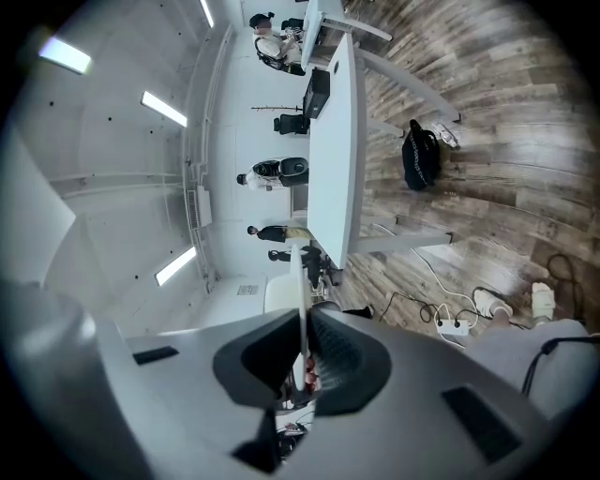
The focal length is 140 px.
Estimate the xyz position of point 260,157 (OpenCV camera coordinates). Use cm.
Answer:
(-107.6, -200.2, 313.3)

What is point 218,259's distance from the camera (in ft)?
12.211

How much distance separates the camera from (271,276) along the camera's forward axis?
4.141 metres

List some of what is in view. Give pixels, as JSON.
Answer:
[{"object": "plate", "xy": [301, 282]}]

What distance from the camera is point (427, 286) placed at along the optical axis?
738 millimetres

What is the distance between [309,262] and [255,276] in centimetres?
260.4

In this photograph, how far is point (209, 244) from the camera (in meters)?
3.518

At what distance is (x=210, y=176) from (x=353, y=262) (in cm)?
378.0

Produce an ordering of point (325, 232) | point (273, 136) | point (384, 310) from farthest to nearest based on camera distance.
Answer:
point (273, 136) > point (384, 310) > point (325, 232)

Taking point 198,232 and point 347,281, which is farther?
point 198,232

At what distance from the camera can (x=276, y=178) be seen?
192.8 cm

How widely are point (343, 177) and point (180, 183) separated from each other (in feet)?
11.975

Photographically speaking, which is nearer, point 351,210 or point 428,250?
point 351,210

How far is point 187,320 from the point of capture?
7.461ft

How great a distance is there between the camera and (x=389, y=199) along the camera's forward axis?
107.7 cm

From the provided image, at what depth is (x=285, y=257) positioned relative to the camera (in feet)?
6.953

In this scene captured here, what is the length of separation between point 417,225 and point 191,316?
4020mm

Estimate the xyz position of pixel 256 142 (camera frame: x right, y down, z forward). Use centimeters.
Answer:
(-116.7, -236.9, 300.1)
